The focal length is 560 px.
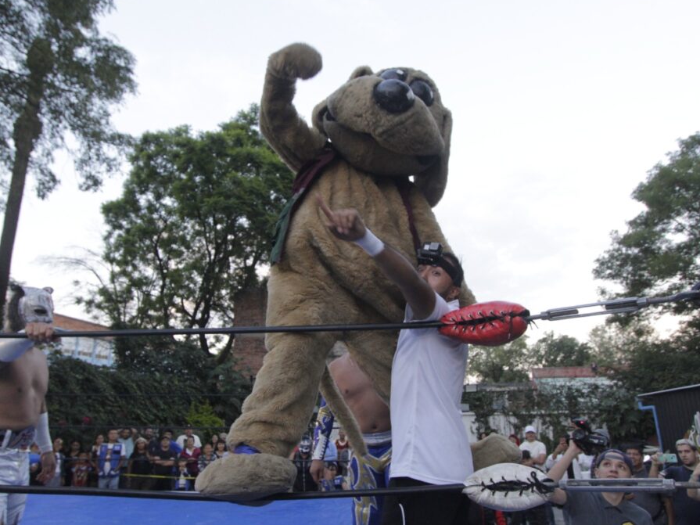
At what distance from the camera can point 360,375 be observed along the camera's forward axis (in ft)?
9.41

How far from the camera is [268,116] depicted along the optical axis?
2.27 m

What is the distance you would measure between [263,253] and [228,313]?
6.14 ft

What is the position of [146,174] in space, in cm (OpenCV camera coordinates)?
(-539, -231, 1481)

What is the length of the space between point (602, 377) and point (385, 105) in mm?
20216

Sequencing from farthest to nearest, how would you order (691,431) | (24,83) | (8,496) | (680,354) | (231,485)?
(680,354)
(691,431)
(24,83)
(8,496)
(231,485)

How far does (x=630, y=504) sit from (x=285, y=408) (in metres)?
2.57

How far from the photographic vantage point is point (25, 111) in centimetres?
899

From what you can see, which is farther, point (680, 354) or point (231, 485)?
point (680, 354)

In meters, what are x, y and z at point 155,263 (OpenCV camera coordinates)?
(-5.13, 0.03, 14.64)

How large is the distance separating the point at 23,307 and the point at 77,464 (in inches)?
235

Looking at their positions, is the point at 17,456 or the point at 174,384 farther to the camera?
the point at 174,384

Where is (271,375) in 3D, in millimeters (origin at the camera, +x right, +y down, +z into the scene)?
(-265, 381, 1878)

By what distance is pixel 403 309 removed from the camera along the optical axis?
215 cm

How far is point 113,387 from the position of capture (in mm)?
9985

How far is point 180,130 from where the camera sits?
15.3 metres

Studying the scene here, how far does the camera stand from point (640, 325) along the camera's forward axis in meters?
20.0

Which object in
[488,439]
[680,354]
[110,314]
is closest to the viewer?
[488,439]

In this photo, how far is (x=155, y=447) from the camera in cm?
825

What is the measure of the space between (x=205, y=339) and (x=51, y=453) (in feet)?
38.1

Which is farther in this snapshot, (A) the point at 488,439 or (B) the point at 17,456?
(B) the point at 17,456

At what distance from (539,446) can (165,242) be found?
10494mm

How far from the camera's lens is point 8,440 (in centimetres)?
277
